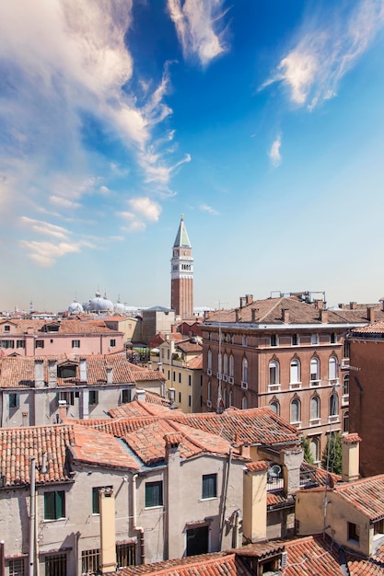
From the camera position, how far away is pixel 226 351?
3066cm

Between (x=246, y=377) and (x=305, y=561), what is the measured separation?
18.5 m

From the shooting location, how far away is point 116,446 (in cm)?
1141

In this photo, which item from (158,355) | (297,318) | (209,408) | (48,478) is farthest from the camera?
(158,355)

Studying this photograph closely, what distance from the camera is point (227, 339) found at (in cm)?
3053

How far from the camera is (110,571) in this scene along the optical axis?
9164 mm

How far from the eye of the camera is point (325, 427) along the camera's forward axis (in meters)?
28.2

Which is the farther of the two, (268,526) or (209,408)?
(209,408)

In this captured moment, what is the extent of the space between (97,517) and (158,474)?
1598 mm

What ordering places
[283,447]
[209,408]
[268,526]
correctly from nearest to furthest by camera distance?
1. [268,526]
2. [283,447]
3. [209,408]

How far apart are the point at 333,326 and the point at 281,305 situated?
3.55m

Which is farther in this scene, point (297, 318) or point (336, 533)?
point (297, 318)

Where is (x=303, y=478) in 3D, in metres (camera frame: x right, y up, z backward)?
(3.28, -5.62, -13.02)

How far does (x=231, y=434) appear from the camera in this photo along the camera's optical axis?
47.0 ft

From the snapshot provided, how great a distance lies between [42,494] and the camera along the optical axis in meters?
9.52

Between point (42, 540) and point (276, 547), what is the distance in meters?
4.92

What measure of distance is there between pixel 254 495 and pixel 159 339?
41.7 m

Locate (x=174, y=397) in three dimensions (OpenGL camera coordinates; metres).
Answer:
(-1.49, -9.35, -37.62)

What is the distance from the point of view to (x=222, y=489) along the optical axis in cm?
1080

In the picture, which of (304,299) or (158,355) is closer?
(304,299)

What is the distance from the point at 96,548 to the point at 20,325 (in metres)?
35.4

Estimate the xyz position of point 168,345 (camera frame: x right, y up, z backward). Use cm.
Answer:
(-214, -515, -3962)

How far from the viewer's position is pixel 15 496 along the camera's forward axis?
30.9 ft
